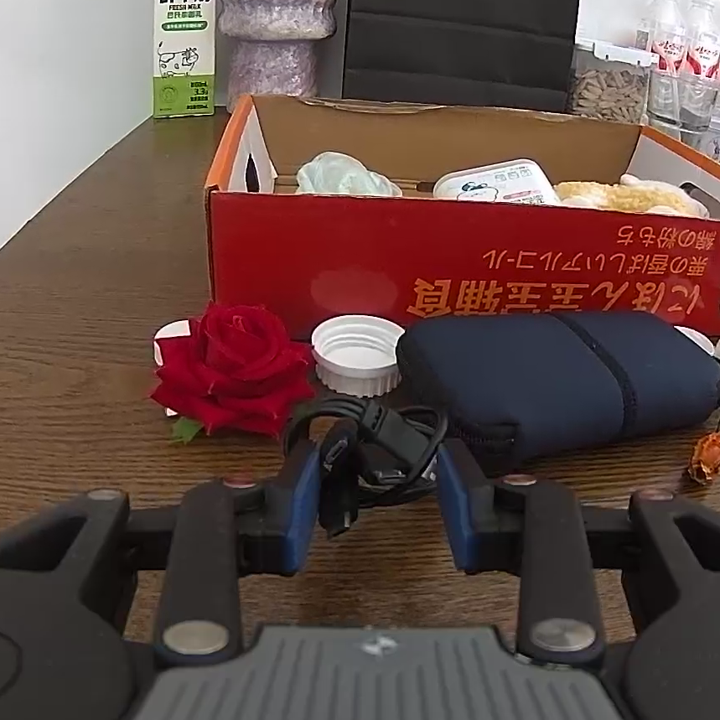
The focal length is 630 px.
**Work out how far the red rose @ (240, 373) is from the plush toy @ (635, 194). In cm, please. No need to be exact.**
25 cm

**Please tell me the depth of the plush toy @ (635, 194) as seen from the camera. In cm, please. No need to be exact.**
35 cm

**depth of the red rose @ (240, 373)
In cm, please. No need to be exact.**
22 cm

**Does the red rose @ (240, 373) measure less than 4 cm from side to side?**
no

